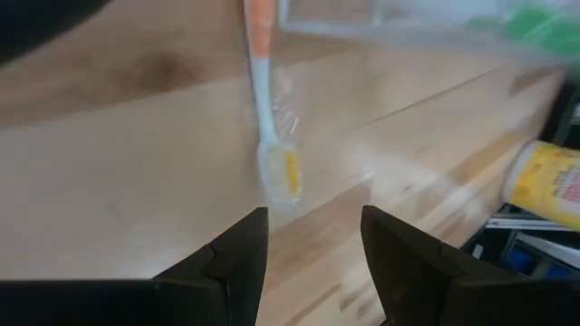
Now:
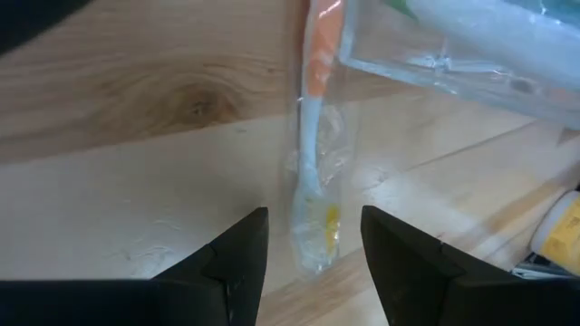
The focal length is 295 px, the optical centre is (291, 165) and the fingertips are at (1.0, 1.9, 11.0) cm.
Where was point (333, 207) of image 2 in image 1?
[291, 154]
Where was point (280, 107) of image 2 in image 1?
[233, 71]
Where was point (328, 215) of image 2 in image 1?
[288, 161]
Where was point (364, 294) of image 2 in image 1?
[344, 246]
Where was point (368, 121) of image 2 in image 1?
[316, 81]
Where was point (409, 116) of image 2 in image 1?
[355, 74]
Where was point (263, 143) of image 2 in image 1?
[222, 104]
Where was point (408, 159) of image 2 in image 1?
[361, 116]
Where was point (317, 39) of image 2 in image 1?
[255, 6]
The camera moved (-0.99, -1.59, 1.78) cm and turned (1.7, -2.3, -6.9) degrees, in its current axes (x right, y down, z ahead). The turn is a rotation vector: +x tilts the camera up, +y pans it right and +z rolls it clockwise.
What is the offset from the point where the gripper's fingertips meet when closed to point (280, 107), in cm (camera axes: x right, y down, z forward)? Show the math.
Same point in image 1: (233, 71)
Lens distortion: small
Corrected for the turn = (233, 71) rotated by (-1.7, 2.3, 6.9) degrees = (257, 76)
Disparity in y = 76 - 107 = -31 px
Pixels from centre = 76 - 165 = -89 px
Depth = (focal length * move down - pixels from centre * move ahead) / disparity = (295 * (-1.59) - (-89) * 1.78) / (-31) = (-469.05 - (-158.42)) / (-31) = -310.63 / (-31) = 10.0 cm
Right of the camera = (x - centre x) * depth / focal length = (280 - 291) * 10.0 / 295 = -0.4 cm
Down from the camera = (y - centre y) * depth / focal length = (107 - 165) * 10.0 / 295 = -2.0 cm
From the fingertips = (right, down, depth) - fingertips = (-0.4, -2.0, 10.0) - (1.0, 1.9, 11.0) = (-1.4, -3.9, -1.0) cm
Would closing now pinch that exact spot? no
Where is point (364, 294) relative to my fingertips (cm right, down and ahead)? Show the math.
Same point in image 1: (344, 246)
Lens distortion: small
Corrected for the turn = (344, 246) rotated by (-1.7, 2.3, 6.9) degrees = (346, 263)
Disparity in y = 263 - 294 = -31 px
Pixels from centre = 263 - 165 = 98 px
Depth = (focal length * move down - pixels from centre * move ahead) / disparity = (295 * (-1.59) - 98 * 1.78) / (-31) = (-469.05 - 174.44) / (-31) = -643.49 / (-31) = 20.8 cm
Right of the camera = (x - centre x) * depth / focal length = (364 - 291) * 20.8 / 295 = 5.1 cm
Down from the camera = (y - centre y) * depth / focal length = (294 - 165) * 20.8 / 295 = 9.1 cm
From the fingertips = (right, down, depth) - fingertips = (5.1, 9.1, 20.8) - (1.0, 1.9, 11.0) = (4.1, 7.2, 9.8) cm
Would closing now pinch that exact spot? no
